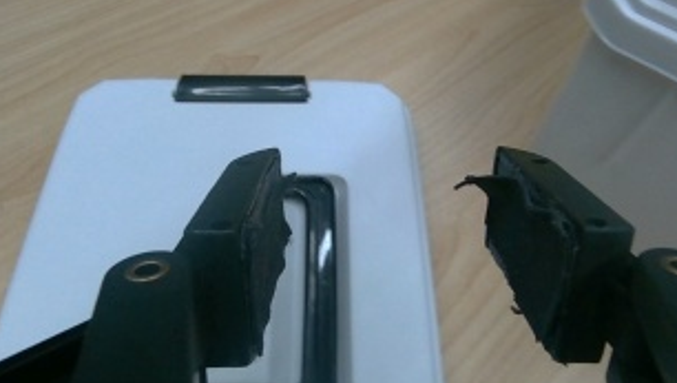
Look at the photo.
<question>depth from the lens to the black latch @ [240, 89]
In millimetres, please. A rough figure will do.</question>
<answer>Roughly 251 mm</answer>
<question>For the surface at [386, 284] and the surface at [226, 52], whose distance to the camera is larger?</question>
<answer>The surface at [226, 52]</answer>
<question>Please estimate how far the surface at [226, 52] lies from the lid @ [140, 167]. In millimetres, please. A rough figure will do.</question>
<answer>Roughly 111 mm</answer>
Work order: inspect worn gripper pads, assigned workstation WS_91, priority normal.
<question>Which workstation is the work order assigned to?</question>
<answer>The work order is assigned to workstation WS_91.</answer>
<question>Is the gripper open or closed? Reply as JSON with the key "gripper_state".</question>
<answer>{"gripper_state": "open"}</answer>
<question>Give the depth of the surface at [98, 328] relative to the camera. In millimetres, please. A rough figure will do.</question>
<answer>Roughly 64 mm</answer>
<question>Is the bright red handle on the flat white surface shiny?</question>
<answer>Yes, but it's black, not red.</answer>
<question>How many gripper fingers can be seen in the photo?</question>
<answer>Two gripper fingers can be seen.</answer>
